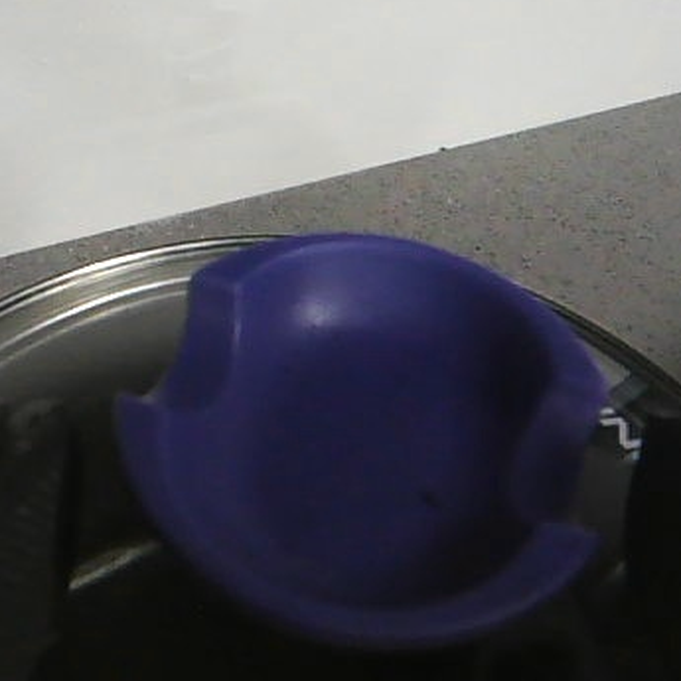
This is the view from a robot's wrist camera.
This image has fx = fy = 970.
- I'm wondering whether the bowl seen at (360, 435) is less wide than 9.6 cm.
- yep
- How much distance separates the camera from the bowl seen at (360, 435)?
- approximately 12.3 cm
